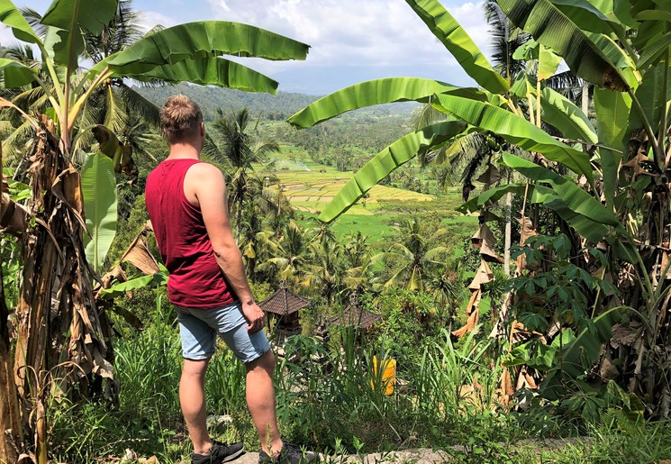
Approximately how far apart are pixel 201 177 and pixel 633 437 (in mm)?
2400

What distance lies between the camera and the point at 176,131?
2430 millimetres

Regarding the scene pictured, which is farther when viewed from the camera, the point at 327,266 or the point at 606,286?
the point at 327,266

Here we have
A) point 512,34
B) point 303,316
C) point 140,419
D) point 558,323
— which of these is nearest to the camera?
point 140,419

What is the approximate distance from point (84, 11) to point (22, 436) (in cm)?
220

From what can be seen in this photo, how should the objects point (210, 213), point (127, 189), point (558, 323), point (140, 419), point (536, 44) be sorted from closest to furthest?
1. point (210, 213)
2. point (140, 419)
3. point (558, 323)
4. point (536, 44)
5. point (127, 189)

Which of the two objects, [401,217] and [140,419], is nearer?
[140,419]

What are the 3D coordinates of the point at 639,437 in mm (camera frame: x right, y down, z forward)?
(1464, 987, 2533)

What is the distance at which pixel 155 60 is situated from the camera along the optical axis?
2.93 meters

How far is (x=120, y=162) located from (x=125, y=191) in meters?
25.2

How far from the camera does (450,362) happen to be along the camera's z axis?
11.8 feet

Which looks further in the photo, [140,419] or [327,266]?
[327,266]

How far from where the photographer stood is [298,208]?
7844 centimetres

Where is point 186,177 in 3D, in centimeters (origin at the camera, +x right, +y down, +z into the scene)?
(-66, -24, 234)

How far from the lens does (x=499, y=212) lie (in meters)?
33.3

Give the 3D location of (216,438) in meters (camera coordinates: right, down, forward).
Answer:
(-0.67, 1.16, 2.96)

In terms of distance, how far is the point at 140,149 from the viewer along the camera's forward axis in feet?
87.4

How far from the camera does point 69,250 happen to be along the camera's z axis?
8.87 feet

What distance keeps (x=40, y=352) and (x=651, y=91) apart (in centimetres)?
373

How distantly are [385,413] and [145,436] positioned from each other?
4.48 ft

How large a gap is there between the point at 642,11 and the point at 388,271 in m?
42.6

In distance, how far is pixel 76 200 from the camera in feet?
8.98

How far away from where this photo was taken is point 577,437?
8.77 feet
